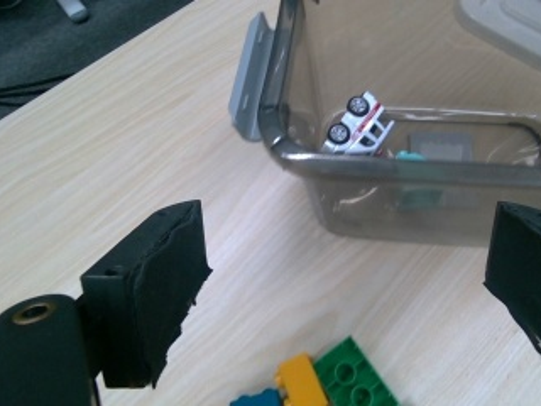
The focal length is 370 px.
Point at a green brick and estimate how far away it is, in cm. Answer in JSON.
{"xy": [355, 388], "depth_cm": 21.7}
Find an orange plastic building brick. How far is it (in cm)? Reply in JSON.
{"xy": [295, 378], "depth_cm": 21.3}
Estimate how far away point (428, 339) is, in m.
0.25
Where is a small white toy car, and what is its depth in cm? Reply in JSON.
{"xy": [357, 134], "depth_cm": 27.4}
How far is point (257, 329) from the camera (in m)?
0.26
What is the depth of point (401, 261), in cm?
27.2
